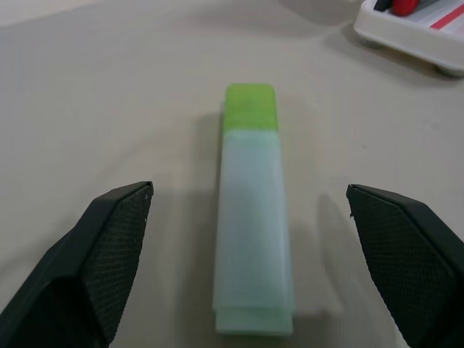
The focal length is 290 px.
(1) distance camera the highlighter at pixel (x=253, y=225)
(A) 3.7in
(B) 7.9in
Solution: A
(2) how wide would u say the highlighter at pixel (x=253, y=225) is
(A) 1.5in
(B) 0.9in
Solution: B
(3) What's the straight distance from the case at pixel (x=413, y=32) over to the highlighter at pixel (x=253, y=225)?
(A) 0.7in
(B) 1.4in
(C) 3.0in
(D) 6.4in
Solution: D
